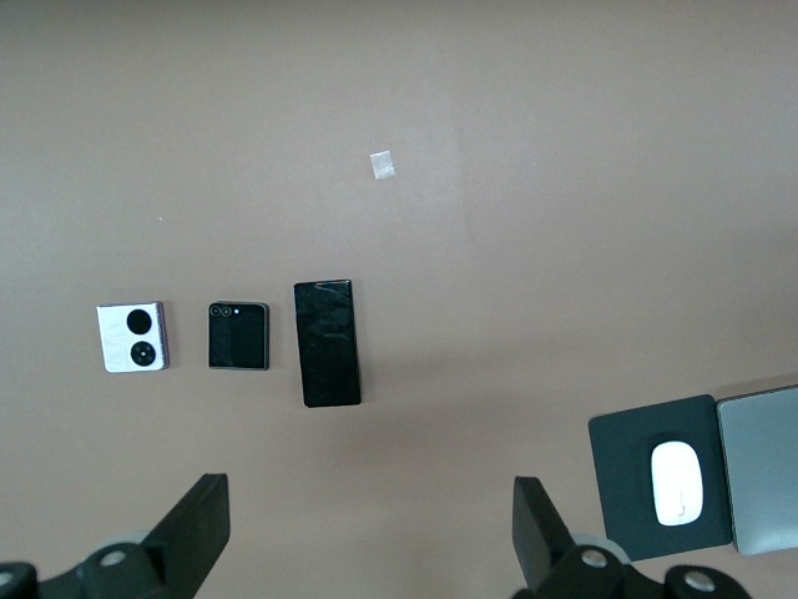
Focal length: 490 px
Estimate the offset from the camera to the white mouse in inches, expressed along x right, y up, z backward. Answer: 13.8, -8.8, -24.0
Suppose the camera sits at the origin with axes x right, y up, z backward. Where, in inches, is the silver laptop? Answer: 17.6, -5.9, -23.8
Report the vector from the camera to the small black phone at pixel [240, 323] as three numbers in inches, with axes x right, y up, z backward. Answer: -7.9, -0.9, -23.3
